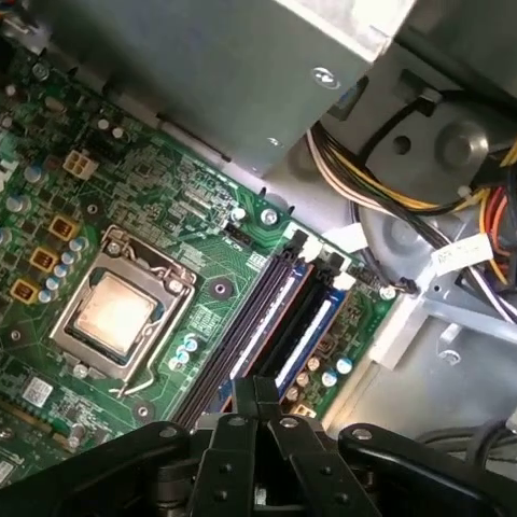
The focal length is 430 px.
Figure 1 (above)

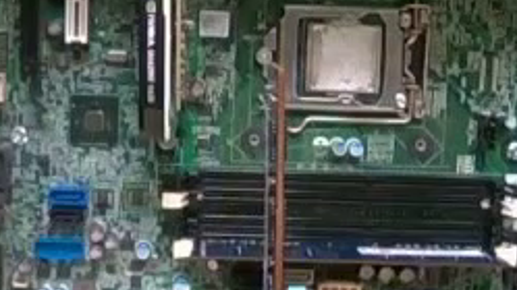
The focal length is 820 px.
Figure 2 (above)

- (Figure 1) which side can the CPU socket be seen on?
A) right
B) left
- B)
